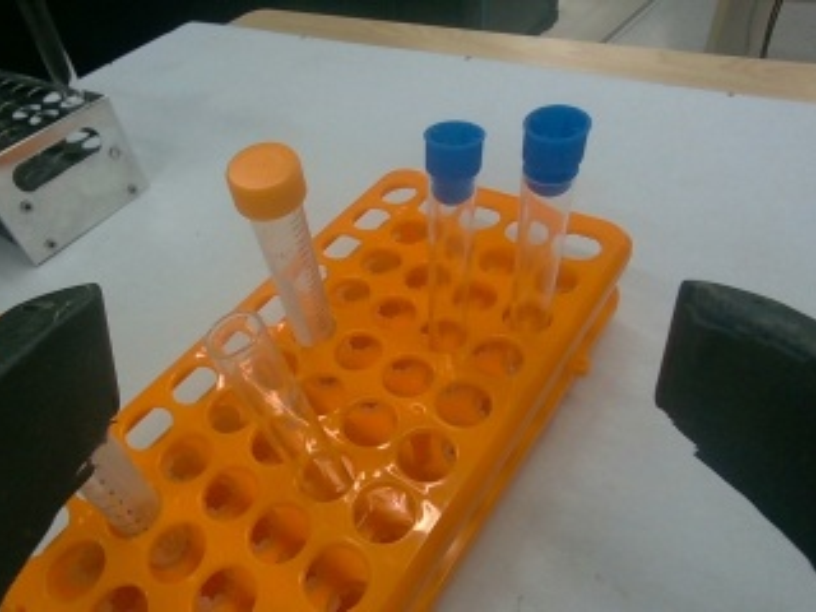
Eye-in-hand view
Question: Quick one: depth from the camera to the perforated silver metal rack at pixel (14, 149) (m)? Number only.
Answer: 0.336

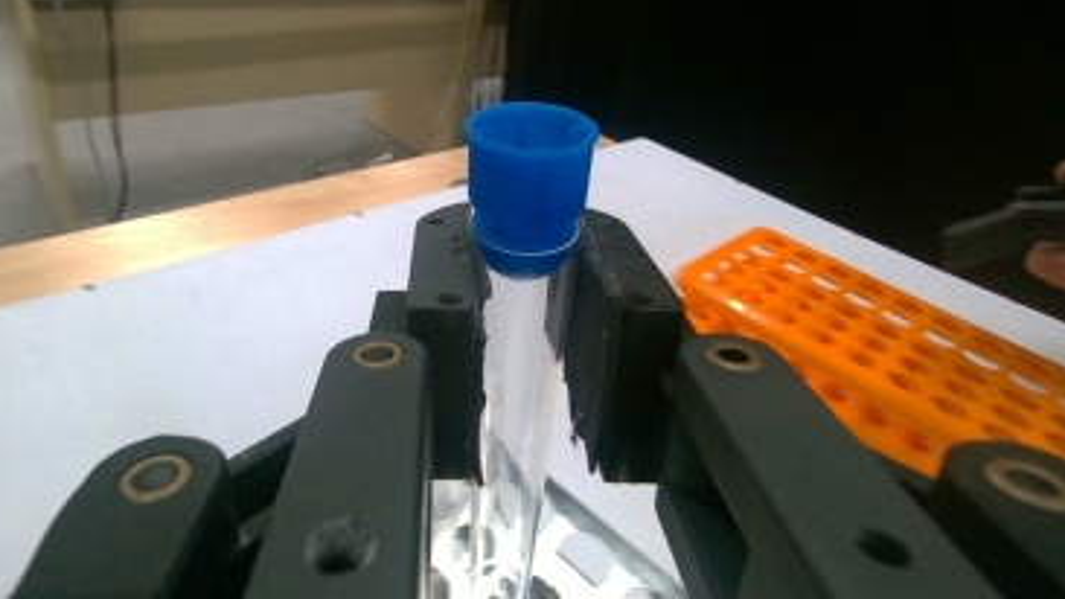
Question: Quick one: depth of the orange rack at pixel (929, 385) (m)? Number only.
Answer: 0.336

